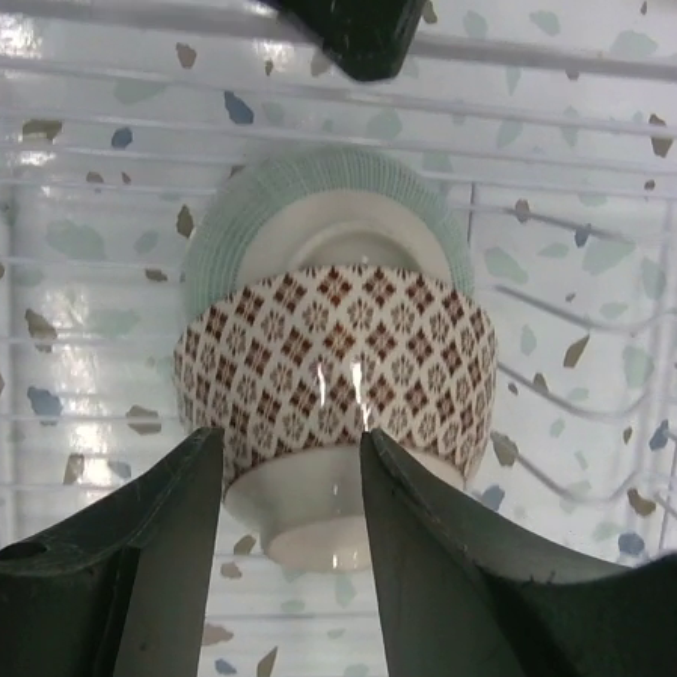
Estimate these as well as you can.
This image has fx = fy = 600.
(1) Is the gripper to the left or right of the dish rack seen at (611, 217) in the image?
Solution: Left
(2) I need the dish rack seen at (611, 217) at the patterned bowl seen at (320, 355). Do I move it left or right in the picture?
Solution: Left
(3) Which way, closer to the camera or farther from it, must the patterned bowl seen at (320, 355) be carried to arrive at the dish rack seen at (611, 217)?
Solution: Farther
